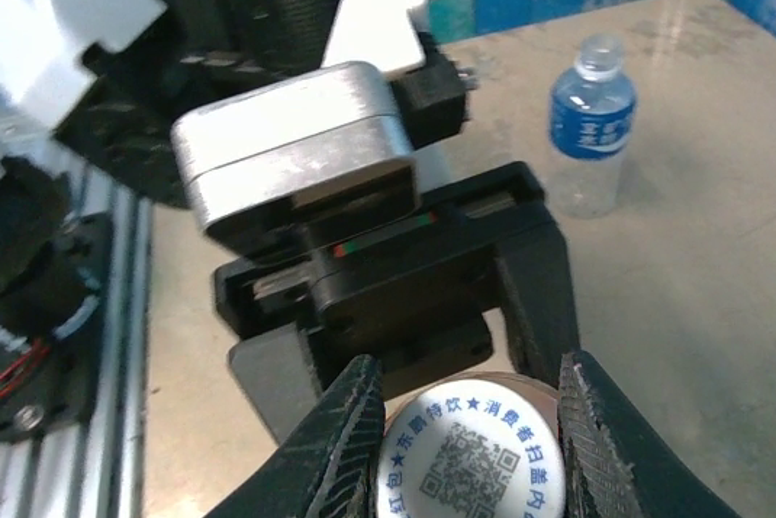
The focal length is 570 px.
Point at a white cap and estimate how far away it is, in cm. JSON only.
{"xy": [472, 472], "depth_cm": 7.6}
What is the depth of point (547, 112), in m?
0.595
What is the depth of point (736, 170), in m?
0.524
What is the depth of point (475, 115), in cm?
59.6
